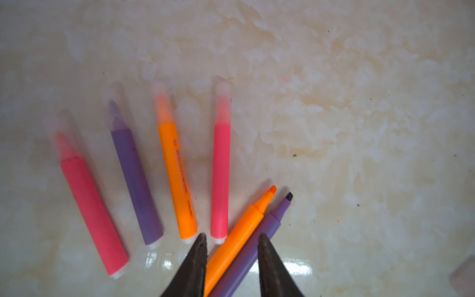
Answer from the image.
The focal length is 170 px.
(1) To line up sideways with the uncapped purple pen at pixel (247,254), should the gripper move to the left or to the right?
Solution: Right.
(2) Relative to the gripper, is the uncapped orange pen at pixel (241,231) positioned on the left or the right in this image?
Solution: Right.
